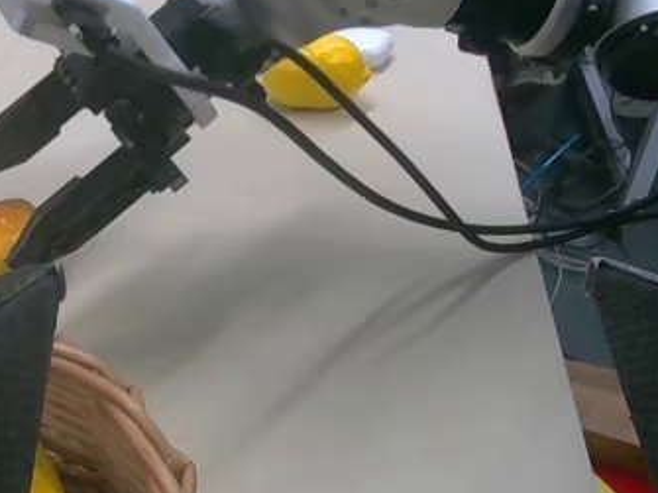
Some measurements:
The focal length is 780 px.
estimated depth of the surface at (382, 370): 37.6 cm
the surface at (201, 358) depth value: 37.1 cm
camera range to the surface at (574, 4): 34.4 cm
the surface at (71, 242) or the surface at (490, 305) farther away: The surface at (490, 305)
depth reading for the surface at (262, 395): 35.8 cm
